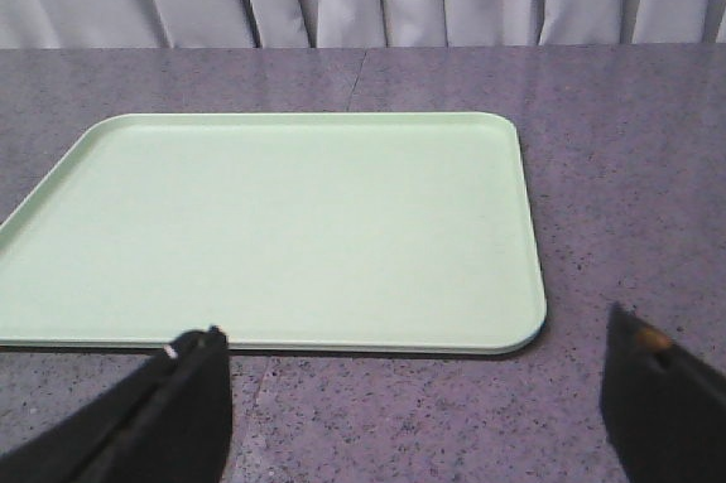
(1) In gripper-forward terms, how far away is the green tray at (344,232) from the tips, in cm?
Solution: 30.6
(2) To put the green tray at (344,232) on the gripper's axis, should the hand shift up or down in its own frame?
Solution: down
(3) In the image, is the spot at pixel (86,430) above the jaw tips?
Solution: no
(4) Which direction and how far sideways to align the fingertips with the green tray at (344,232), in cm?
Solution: left: 4.5
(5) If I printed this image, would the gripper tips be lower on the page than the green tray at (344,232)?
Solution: yes
